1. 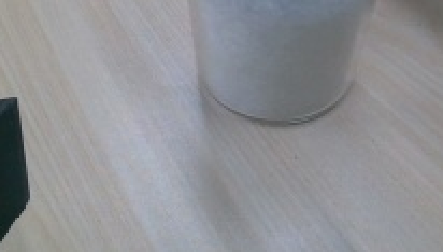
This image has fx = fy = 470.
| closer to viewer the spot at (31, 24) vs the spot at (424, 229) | the spot at (424, 229) |
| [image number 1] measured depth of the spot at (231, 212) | 14.3 centimeters |
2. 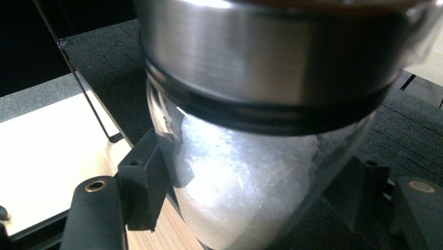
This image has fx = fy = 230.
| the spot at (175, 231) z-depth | 24.1 centimeters |
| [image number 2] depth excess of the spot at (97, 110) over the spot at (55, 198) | 9.6 centimeters |
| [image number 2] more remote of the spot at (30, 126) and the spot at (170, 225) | the spot at (30, 126) |
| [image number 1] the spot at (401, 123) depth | 16.0 centimeters |
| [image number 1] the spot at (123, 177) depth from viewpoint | 15.0 centimeters |
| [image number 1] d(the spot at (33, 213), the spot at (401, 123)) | 12.2 centimeters |
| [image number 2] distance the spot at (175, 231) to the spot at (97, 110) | 23.0 centimeters |
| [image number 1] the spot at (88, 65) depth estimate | 17.7 centimeters |
